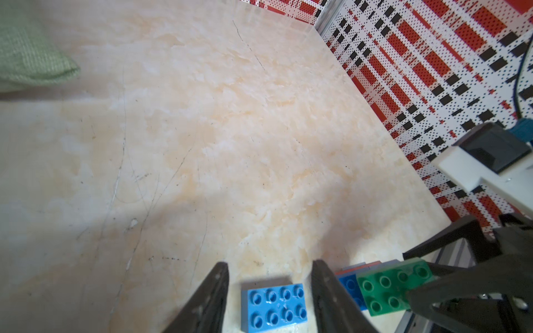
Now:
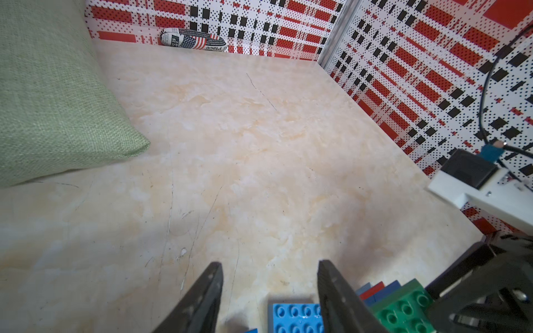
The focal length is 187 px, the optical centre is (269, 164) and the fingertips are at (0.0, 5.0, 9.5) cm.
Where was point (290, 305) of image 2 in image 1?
[267, 290]
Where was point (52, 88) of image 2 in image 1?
out of view
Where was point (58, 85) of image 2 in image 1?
out of view
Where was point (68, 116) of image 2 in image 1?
out of view
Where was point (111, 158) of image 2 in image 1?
[5, 78]
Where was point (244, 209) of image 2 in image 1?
[217, 178]
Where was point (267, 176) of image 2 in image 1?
[248, 143]
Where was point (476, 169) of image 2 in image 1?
[504, 149]
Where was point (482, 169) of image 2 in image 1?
[510, 151]
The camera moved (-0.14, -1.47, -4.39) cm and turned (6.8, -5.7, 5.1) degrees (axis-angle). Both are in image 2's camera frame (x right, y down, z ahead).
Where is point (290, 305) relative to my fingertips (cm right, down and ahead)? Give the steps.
In image 1: (267, 290)
Lens distortion: small
Without the rotation = (267, 290) rotated by (-6.8, 5.7, -5.1) degrees = (300, 325)
Parallax in y = 325 - 305 = 20 px
Pixels from centre = 325 - 164 = 161 px
Depth = (focal length * move down - pixels from centre * move ahead) / parallax = (187 * (-1.47) - 161 * (-4.39)) / 20 = (-274.89 - (-706.79)) / 20 = 431.9 / 20 = 21.6 cm
Right of the camera ~ 2.4 cm
Down from the camera ~ 15.3 cm
From the fingertips = (right, down, depth) - fingertips = (2.4, 15.3, 21.6) - (0.0, 5.0, 9.5) = (2.4, 10.3, 12.1) cm
Between the fingers? no
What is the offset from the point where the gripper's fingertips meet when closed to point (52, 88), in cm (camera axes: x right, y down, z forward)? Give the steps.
In image 1: out of view, so can't triangulate
Depth ~ 15.3 cm
Right of the camera ~ -17.8 cm
Down from the camera ~ -5.9 cm
From the fingertips = (right, down, depth) - fingertips = (-17.8, -5.9, 15.3) - (0.0, 5.0, 9.5) = (-17.8, -10.9, 5.8) cm
Between the fingers? no
